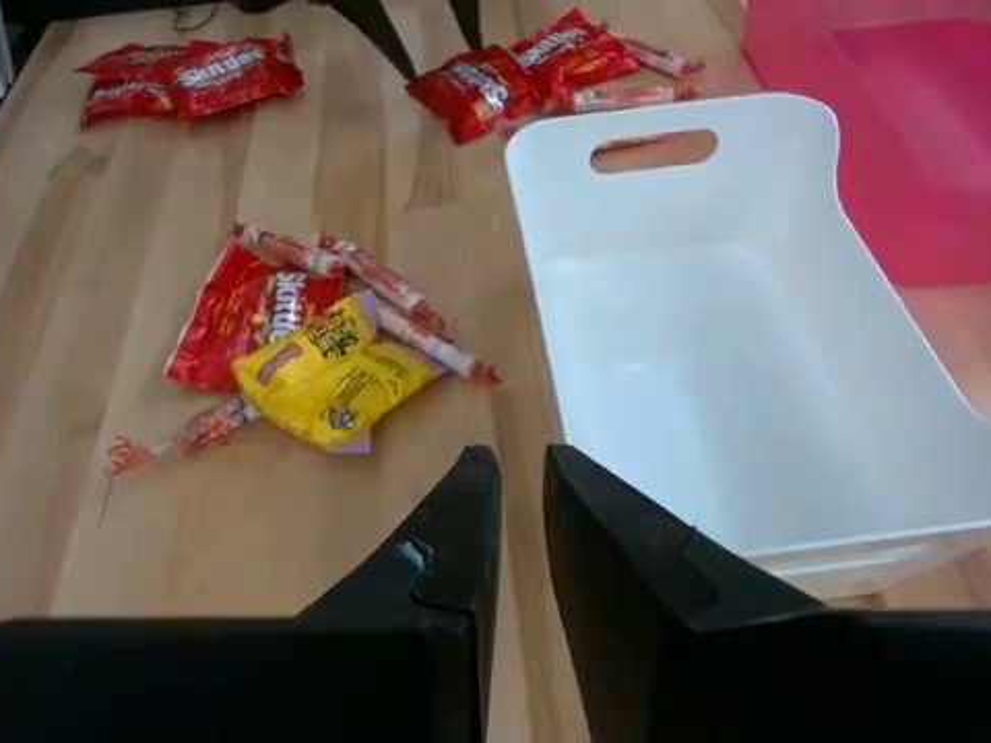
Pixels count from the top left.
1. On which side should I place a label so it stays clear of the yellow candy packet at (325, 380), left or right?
right
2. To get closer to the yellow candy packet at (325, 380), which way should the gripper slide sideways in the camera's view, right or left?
left
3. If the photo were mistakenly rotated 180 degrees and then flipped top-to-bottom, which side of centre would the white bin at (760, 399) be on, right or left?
left
